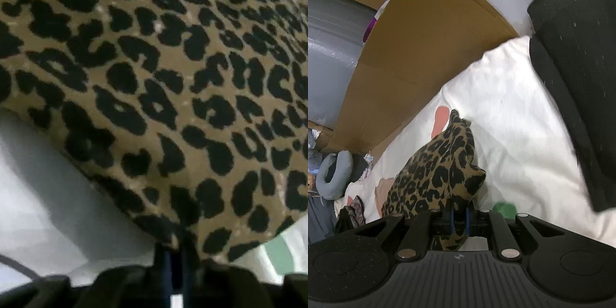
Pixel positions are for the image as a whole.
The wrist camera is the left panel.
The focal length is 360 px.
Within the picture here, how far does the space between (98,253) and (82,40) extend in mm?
107

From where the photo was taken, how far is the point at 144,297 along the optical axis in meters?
0.09

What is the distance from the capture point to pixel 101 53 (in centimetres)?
17.7

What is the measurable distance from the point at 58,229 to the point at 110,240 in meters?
0.03

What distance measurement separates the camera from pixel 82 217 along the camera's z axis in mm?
175

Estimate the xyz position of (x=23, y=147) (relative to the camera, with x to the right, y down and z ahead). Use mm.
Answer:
(-64, -4, 170)

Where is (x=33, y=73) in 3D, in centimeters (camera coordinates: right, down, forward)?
(-5.4, -3.6, 15.2)

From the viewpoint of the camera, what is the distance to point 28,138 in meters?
0.17

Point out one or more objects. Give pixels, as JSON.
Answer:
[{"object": "leopard-print garment", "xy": [156, 96]}]

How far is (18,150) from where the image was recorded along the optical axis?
6.60 inches

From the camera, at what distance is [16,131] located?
6.69 inches

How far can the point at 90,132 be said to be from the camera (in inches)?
6.13

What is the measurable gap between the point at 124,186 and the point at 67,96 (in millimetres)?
47

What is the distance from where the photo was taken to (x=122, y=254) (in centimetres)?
17.9
